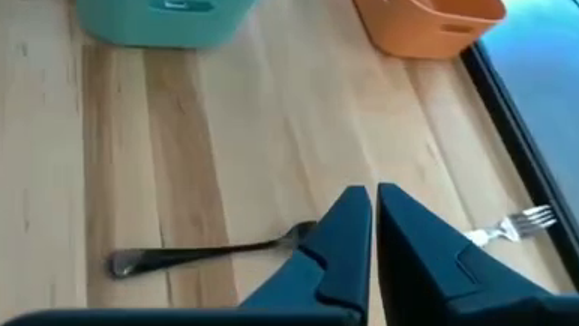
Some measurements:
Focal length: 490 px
How far away from the viewer does the black fork at (164, 257) sit? Tell me briefly. Its depth is about 12.5 inches.
Which is nearer to us in this shot, pixel (575, 20) or pixel (474, 206)? Tell me briefly. Closer: pixel (474, 206)
Which is closer: pixel (89, 116), pixel (464, 190)? Tell me briefly. Pixel (89, 116), it seems.
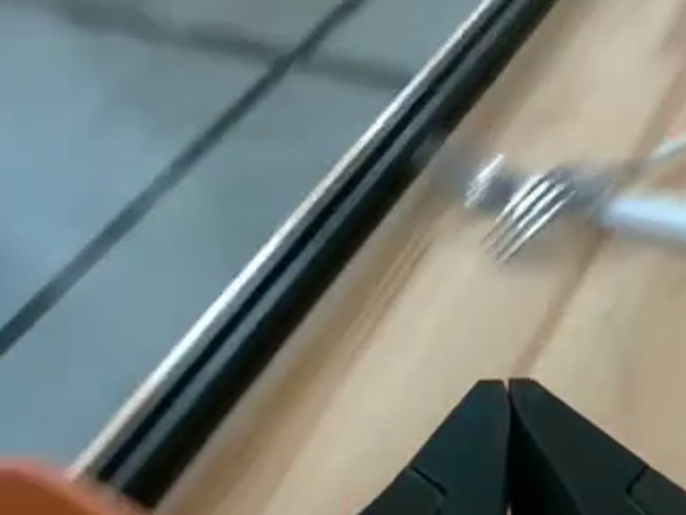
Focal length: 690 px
How far away from the viewer does the black frame rail at (338, 223) sit? Tell me briefly. Its depth is about 11.6 inches.
Which is nearer to us in this shot, pixel (163, 193) or pixel (573, 340)? Tell me briefly. Closer: pixel (573, 340)
Which is closer: pixel (50, 105), pixel (496, 310)? Tell me briefly. Pixel (496, 310), it seems.
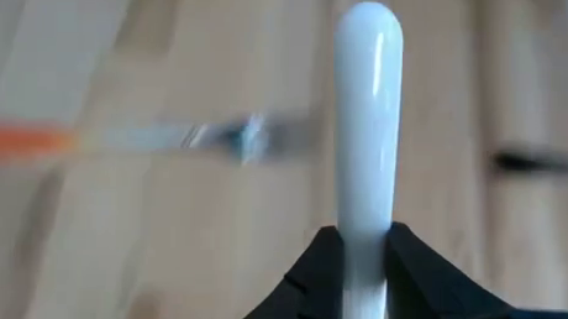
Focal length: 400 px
How far away from the viewer does the white handle at (366, 205) sit? Tell me briefly. Its depth is about 3.6 inches.
Which is nearer to us in this shot, pixel (294, 304) or pixel (88, 197)? Tell me briefly. Closer: pixel (294, 304)
Which is closer: pixel (30, 278), pixel (469, 167)? Tell me briefly. Pixel (30, 278), it seems.
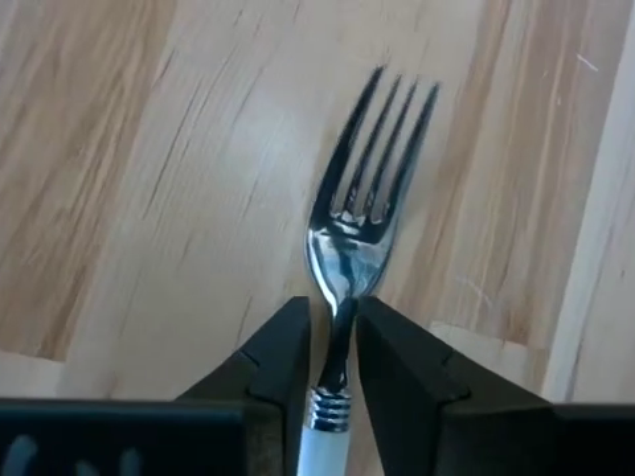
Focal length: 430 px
How far away from the viewer does pixel (324, 81) sit? Tell me briefly. Its depth is about 3.9 inches.
Which is nearer to us in this shot, pixel (84, 37) or pixel (553, 172)? Tell me briefly. Closer: pixel (84, 37)
Which is closer: pixel (238, 217), pixel (480, 300)? Tell me briefly. Pixel (238, 217), it seems.
